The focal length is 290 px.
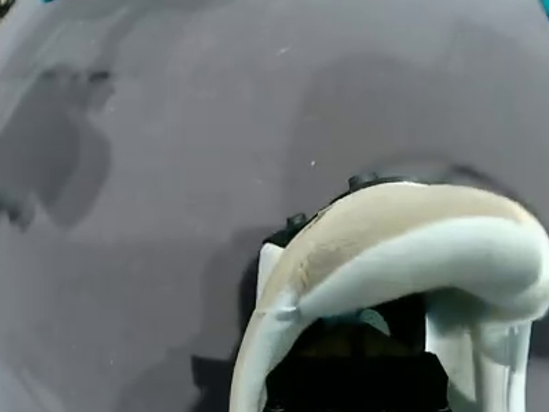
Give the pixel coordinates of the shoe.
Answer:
[409, 245]

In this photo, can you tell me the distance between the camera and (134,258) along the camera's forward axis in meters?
0.15

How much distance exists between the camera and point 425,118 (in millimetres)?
167

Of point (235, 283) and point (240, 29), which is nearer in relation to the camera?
point (235, 283)

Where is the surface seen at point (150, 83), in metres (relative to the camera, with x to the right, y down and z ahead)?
(-0.094, -0.085, 0.181)

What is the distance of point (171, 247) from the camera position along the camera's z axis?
0.497ft

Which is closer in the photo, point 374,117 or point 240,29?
point 374,117

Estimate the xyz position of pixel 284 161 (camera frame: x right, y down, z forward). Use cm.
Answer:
(0.5, -2.5, 16.1)

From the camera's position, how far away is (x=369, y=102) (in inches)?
6.70

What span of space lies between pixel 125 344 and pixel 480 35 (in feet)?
1.24

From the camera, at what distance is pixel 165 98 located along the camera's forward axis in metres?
0.18

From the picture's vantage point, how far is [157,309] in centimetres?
14.3

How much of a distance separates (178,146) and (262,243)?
0.256 ft

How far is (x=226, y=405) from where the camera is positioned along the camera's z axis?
0.13 m

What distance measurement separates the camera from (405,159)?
0.522 feet

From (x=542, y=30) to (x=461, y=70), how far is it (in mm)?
238

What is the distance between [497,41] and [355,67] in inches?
6.93

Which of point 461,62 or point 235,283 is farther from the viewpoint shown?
point 461,62
